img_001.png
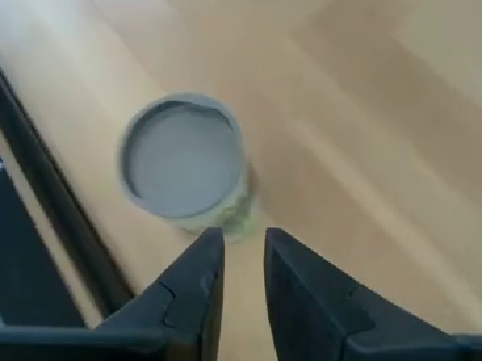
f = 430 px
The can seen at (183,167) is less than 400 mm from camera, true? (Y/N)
Y.
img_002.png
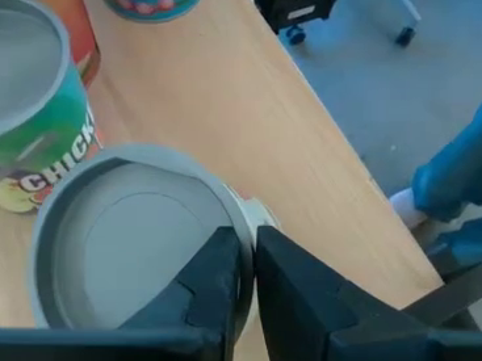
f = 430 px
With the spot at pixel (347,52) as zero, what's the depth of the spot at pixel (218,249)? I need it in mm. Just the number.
-1395
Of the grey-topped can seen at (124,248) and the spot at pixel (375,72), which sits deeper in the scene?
spot at pixel (375,72)
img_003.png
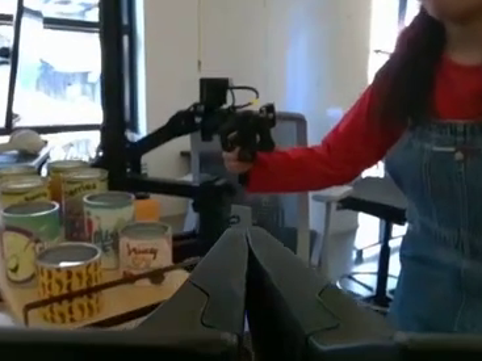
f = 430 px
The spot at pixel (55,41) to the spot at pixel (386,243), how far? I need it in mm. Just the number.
2050
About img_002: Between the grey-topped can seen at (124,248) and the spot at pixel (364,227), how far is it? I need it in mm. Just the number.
144
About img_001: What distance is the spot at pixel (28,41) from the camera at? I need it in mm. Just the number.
366
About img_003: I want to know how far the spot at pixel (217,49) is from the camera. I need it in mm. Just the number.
2615
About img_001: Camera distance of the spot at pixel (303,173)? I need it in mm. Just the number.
280
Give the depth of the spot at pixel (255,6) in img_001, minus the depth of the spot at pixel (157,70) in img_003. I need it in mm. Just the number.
-2230
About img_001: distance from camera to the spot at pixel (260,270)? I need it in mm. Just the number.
265
